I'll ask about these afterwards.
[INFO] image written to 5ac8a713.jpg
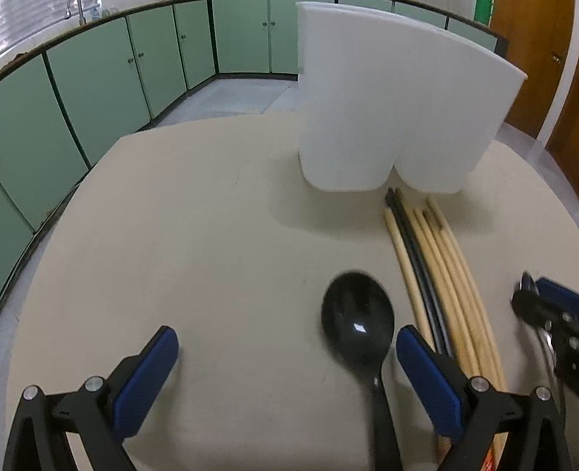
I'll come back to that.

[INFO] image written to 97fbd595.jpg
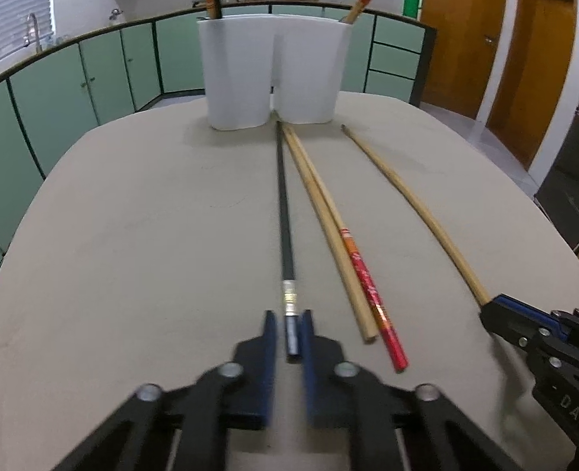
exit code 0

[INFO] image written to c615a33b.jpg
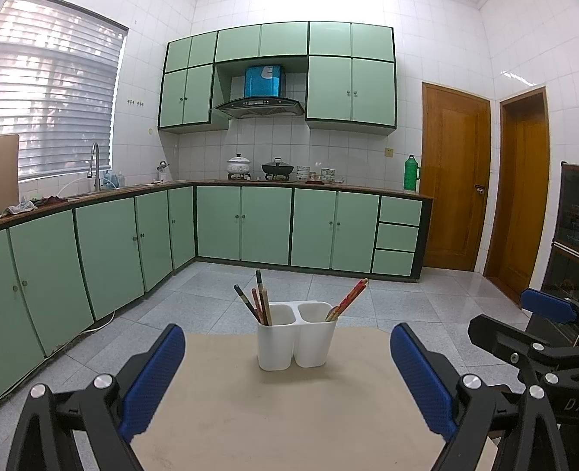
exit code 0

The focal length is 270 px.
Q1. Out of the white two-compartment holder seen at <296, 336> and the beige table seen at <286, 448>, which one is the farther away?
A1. The white two-compartment holder

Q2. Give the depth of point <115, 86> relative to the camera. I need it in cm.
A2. 167.7 cm

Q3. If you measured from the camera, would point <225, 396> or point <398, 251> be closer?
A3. Point <225, 396>

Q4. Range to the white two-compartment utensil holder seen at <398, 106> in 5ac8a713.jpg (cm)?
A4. 12.0 cm

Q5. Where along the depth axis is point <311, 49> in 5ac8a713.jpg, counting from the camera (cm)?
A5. 11.3 cm

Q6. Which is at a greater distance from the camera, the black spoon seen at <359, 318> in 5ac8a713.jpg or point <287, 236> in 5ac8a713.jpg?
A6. Point <287, 236> in 5ac8a713.jpg

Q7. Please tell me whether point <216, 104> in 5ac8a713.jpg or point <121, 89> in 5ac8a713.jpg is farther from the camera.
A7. Point <216, 104> in 5ac8a713.jpg

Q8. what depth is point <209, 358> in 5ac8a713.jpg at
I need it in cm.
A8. 10.7 cm

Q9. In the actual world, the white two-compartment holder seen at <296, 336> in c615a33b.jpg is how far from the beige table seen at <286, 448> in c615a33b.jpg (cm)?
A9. 20.9 cm

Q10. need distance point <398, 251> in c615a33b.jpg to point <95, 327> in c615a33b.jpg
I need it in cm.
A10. 237.8 cm

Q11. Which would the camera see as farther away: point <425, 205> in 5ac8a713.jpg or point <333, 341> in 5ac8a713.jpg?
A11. Point <425, 205> in 5ac8a713.jpg

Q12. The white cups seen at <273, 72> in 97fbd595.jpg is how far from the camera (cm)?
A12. 22.8 cm

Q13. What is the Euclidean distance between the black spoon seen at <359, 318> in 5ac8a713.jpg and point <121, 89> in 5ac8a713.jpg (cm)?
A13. 150.7 cm

